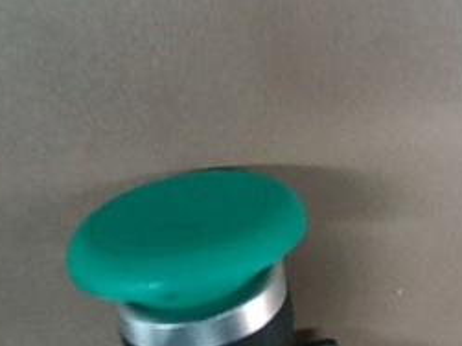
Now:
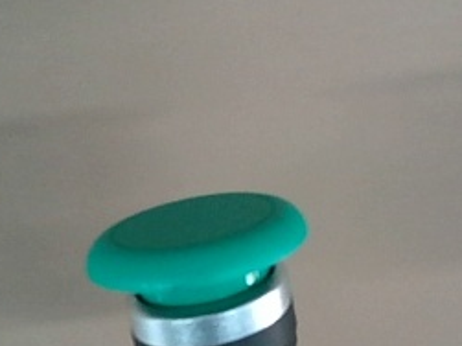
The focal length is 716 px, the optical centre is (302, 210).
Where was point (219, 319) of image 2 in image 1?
moved
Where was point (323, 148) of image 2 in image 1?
[449, 276]
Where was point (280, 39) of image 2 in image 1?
[388, 77]
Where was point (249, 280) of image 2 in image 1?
moved
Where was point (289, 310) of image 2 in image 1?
moved
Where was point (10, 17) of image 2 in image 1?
out of view
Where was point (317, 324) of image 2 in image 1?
out of view
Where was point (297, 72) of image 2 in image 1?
[413, 139]
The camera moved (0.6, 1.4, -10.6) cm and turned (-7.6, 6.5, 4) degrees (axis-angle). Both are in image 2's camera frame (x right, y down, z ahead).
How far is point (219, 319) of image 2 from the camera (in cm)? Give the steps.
In image 1: it moved, so can't triangulate
Estimated depth ≈ 11.5 cm
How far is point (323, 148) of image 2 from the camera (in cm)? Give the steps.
In image 1: (449, 276)
Lens distortion: small
Without the rotation = (449, 276) rotated by (7.6, -6.5, -4) degrees = (366, 173)
Shift in x = 366 − 323 = 43 px
Pixels from centre = 366 − 302 = 64 px
Depth = (focal length × move right − pixels from centre × move ahead) ÷ shift = (716 × 0.6 − 64 × (-10.6)) ÷ 43 = (429.6 − (-678.4)) ÷ 43 = 1108 ÷ 43 = 25.8 cm
